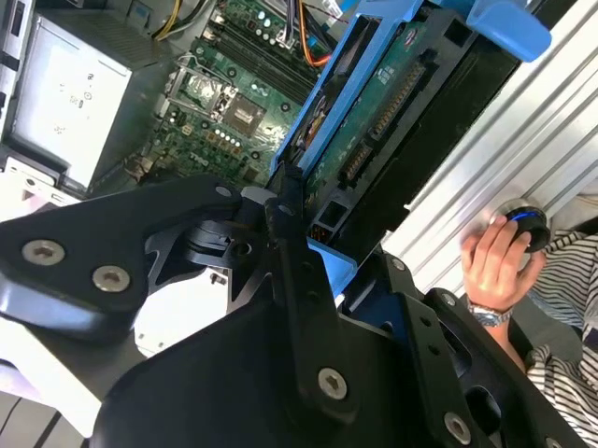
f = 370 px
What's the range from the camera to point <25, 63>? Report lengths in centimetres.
31 centimetres.
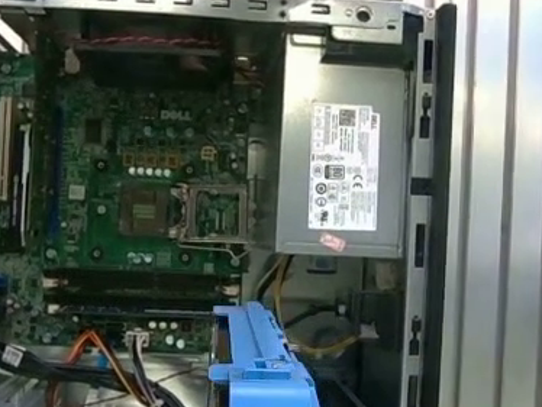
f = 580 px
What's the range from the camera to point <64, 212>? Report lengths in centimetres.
48 centimetres.
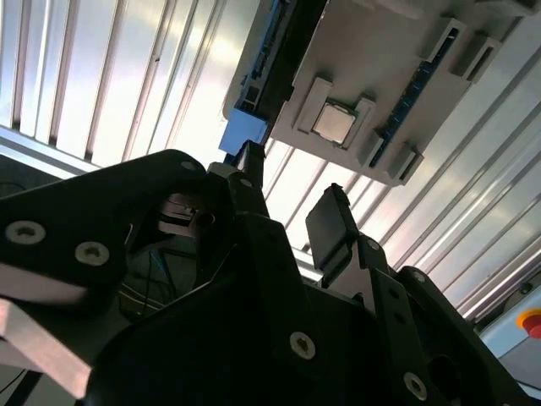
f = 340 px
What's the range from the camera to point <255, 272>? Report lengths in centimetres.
8 centimetres.
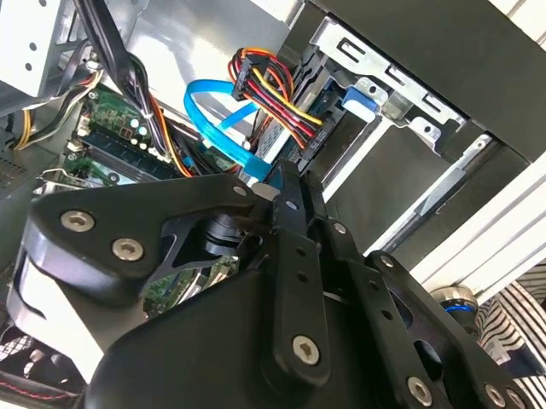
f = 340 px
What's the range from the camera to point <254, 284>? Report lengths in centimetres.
9 centimetres.
